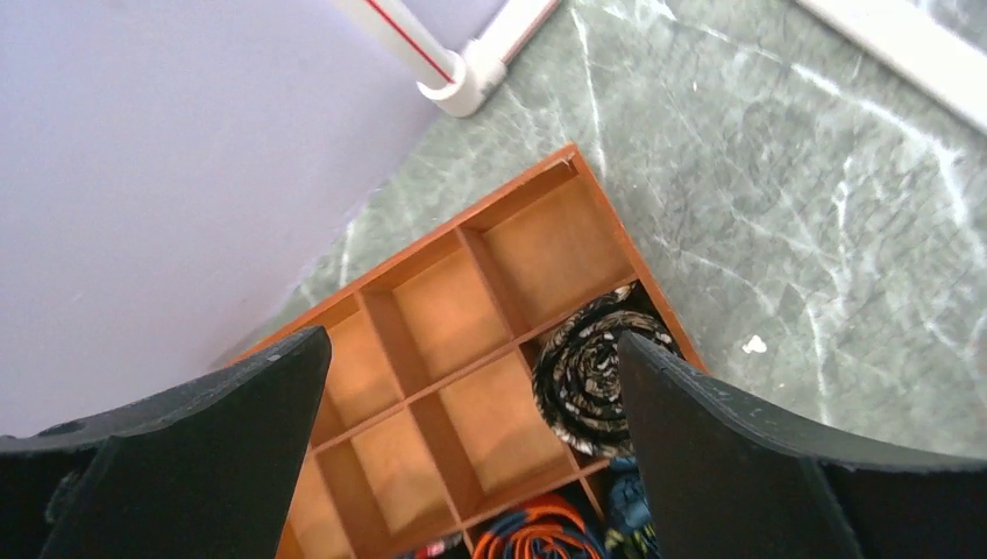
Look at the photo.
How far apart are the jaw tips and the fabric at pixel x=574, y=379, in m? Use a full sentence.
Distance from the claw tips to the fabric at pixel x=574, y=379 is estimated at 0.145 m.
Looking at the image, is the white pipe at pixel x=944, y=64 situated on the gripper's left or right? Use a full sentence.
Horizontally, the white pipe at pixel x=944, y=64 is offset from the gripper to the right.
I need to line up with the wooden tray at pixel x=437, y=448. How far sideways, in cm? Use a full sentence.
Measured sideways from the fingers, the position of the wooden tray at pixel x=437, y=448 is 3.1 cm to the left.
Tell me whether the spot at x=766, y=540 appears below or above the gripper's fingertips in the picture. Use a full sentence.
The spot at x=766, y=540 appears below the gripper's fingertips in the picture.
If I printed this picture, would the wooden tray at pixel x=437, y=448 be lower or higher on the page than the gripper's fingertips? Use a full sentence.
The wooden tray at pixel x=437, y=448 is lower in the picture.
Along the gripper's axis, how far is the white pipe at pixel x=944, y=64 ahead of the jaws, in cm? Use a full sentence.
In the pointing direction, the distance still to close between the jaws and the white pipe at pixel x=944, y=64 is 17.7 cm.
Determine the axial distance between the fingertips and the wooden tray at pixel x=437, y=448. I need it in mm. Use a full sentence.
The approach-axis offset between the TCP and the wooden tray at pixel x=437, y=448 is 43 mm.
